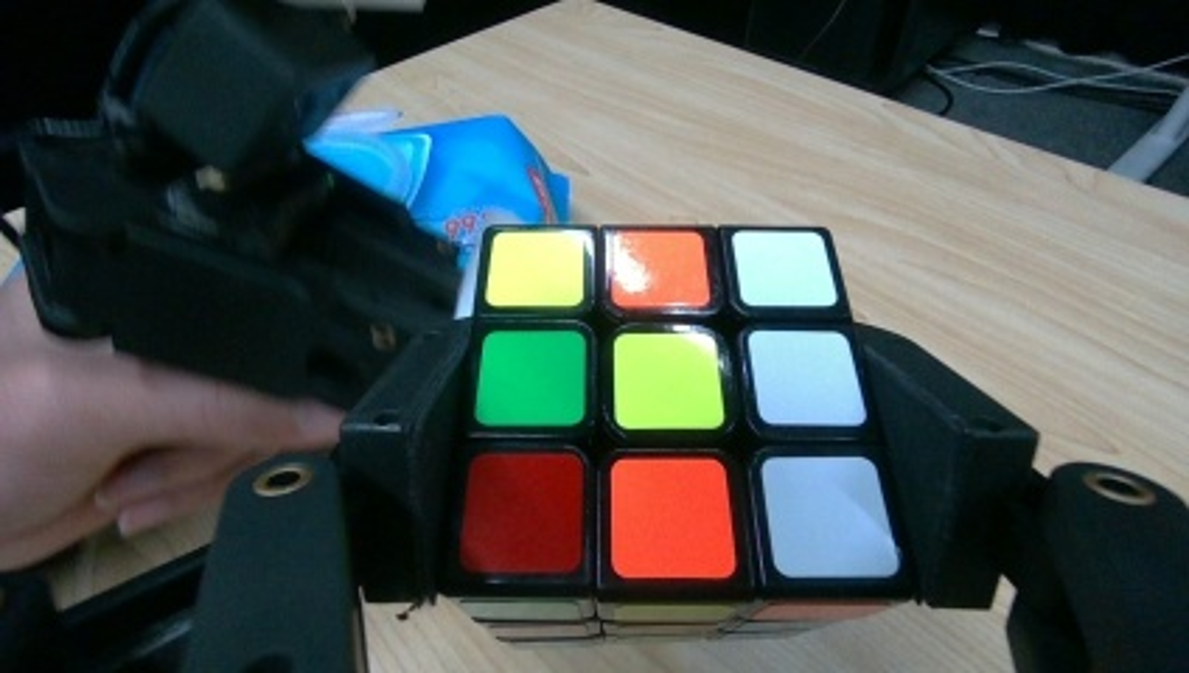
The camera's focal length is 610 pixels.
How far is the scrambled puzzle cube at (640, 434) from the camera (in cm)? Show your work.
True size ≈ 5.4 cm
Endpoints: (466, 434), (879, 434)
Size in the image = 879 - 466 = 413 px
Distance from the camera = focal length * true size / size in the image = 610 * 5.4 / 413 = 8.0 cm
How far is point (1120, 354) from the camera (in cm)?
24.9
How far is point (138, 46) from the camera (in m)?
0.115
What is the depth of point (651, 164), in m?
0.367
